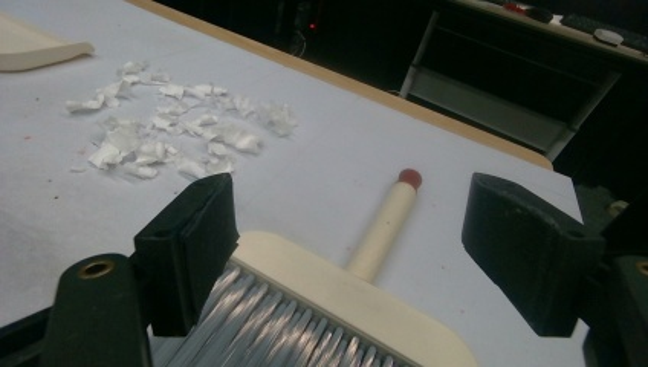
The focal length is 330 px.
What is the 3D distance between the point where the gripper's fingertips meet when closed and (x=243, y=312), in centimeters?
11.1

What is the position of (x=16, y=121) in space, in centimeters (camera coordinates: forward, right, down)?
(27.3, -25.4, -5.1)

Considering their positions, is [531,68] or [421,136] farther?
[531,68]

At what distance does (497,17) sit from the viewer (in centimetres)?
97.9

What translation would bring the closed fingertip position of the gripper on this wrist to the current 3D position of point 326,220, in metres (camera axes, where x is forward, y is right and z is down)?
(0.152, -0.007, 0.023)

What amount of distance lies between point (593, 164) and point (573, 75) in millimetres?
432

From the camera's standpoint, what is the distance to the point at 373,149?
363 mm

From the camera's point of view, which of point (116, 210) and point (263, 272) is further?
point (116, 210)

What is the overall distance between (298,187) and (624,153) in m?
1.751

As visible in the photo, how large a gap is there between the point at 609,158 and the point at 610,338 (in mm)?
1860

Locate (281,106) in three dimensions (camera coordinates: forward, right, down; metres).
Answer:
(0.392, -0.049, -0.091)

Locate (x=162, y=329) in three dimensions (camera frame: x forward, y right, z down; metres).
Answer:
(0.068, -0.033, 0.030)

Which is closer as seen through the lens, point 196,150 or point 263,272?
point 263,272

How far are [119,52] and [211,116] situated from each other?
17.9 cm

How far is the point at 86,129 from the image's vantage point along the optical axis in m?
0.285

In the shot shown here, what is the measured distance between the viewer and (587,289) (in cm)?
6.4

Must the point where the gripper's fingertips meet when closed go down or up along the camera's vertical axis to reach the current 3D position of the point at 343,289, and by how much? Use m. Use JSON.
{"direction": "down", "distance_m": 0.058}

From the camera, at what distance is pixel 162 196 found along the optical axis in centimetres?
24.6

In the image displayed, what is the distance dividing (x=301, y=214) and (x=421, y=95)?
5.216 ft

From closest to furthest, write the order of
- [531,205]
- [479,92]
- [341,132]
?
1. [531,205]
2. [341,132]
3. [479,92]

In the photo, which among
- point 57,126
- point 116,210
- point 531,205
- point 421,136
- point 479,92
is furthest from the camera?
point 479,92

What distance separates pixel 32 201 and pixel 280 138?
20.1 cm

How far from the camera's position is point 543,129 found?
5.041ft

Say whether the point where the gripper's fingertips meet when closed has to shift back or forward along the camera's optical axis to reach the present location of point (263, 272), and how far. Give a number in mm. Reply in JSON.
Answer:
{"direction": "forward", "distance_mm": 87}

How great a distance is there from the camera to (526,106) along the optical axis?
1.514 meters

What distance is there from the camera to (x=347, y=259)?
24.0cm

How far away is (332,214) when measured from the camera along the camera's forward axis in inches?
10.66
